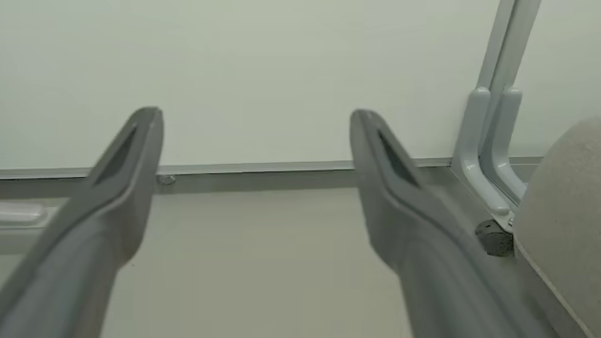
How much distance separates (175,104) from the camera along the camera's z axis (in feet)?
2.547

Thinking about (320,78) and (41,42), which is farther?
(320,78)

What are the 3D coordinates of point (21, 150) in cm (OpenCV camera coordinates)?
(-47.7, -2.7, 75.8)

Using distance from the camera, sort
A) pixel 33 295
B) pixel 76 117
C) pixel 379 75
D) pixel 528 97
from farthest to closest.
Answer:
pixel 528 97, pixel 379 75, pixel 76 117, pixel 33 295

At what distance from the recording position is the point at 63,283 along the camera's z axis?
0.215 feet

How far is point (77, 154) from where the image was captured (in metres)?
0.788

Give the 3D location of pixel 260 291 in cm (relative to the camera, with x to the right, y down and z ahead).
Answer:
(-6.1, 18.5, 74.7)

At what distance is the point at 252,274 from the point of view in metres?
0.773

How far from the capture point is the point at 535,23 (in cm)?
85.4

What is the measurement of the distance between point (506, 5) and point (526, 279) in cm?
44.7

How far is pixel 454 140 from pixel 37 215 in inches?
29.96

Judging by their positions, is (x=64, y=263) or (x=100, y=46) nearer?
(x=64, y=263)

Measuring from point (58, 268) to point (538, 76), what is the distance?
99.7 centimetres

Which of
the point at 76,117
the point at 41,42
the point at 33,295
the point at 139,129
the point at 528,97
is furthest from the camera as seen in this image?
the point at 528,97

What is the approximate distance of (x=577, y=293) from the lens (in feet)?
2.047

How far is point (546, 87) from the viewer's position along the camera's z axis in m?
0.938

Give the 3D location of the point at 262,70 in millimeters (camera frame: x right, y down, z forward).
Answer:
(-62, -166, 781)

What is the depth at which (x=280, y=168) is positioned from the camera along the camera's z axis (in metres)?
0.903

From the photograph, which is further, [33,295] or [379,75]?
[379,75]

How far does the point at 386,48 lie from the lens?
81.3 cm

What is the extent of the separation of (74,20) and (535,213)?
0.721 metres

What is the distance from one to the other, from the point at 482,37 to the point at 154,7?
56.9cm
